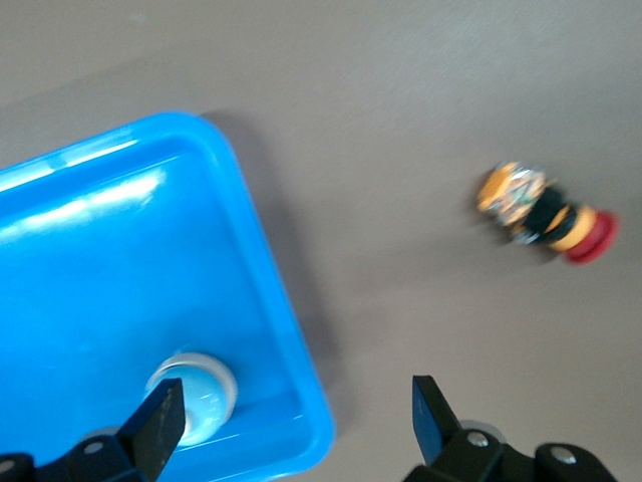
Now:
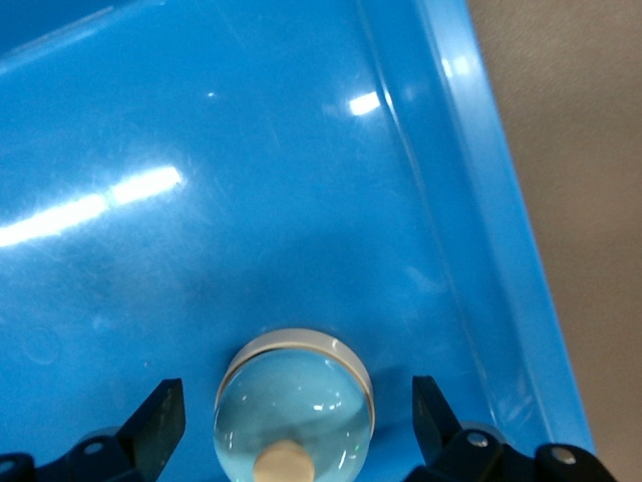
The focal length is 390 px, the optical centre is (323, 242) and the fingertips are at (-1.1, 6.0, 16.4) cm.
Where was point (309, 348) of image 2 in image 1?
[198, 365]
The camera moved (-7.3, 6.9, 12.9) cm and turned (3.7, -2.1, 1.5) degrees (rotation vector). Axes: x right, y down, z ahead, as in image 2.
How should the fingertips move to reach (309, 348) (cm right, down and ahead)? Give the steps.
Match in image 1: (198, 365)
Lens distortion: small
With the camera's turn undone = (198, 365) rotated by (-3.7, 2.1, -1.5) degrees = (215, 395)
Shift in x = 215 − 309 = -94 px
Pixels from centre = 215 − 323 = -108 px
Depth = (focal length × move right − pixels from centre × move ahead) ÷ shift = (390 × (-7.3) − (-108) × 12.9) ÷ (-94) = (-2847 − (-1393.2)) ÷ (-94) = -1453.8 ÷ (-94) = 15.5 cm
Right of the camera = (x − centre x) × depth ÷ focal length = (309 − 323) × 15.5 ÷ 390 = -0.6 cm
Down from the camera = (y − centre y) × depth ÷ focal length = (348 − 242) × 15.5 ÷ 390 = 4.2 cm
Offset = (right, down, depth) − fingertips = (-0.6, 4.2, 15.5) − (-1.1, 6.0, 16.4) = (0.5, -1.8, -0.9) cm
Between the fingers? no
